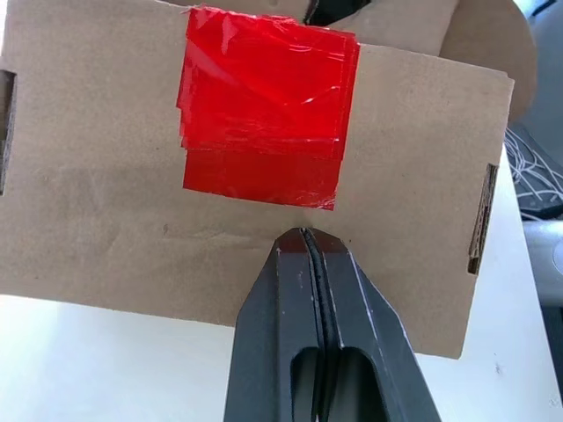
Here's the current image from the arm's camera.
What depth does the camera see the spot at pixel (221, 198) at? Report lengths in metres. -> Close to 0.102 metres.
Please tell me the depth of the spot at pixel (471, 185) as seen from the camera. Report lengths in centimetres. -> Close to 10.7 centimetres.
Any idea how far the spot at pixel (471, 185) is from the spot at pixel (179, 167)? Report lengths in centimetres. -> They're about 8.8 centimetres apart.
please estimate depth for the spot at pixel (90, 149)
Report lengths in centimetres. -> The spot at pixel (90, 149) sits about 9.9 centimetres away.
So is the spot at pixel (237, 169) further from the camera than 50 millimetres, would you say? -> yes
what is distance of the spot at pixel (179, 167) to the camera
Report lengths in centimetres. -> Close to 10.0 centimetres.
